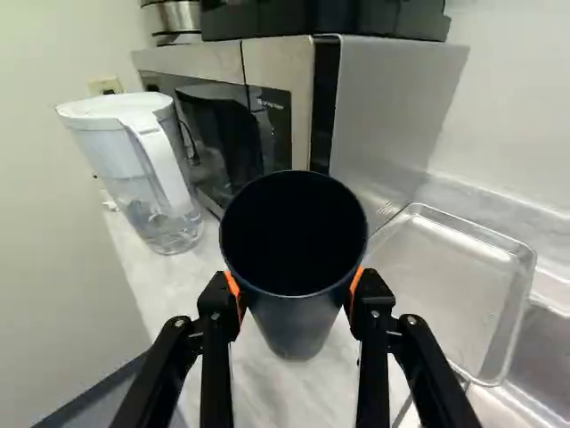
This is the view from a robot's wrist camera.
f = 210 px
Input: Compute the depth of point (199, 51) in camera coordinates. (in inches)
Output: Around 9.2 inches
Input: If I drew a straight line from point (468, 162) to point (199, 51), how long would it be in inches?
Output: Around 20.8 inches
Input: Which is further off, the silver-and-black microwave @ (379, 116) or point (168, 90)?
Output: Point (168, 90)
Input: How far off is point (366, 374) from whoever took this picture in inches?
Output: Around 3.6 inches
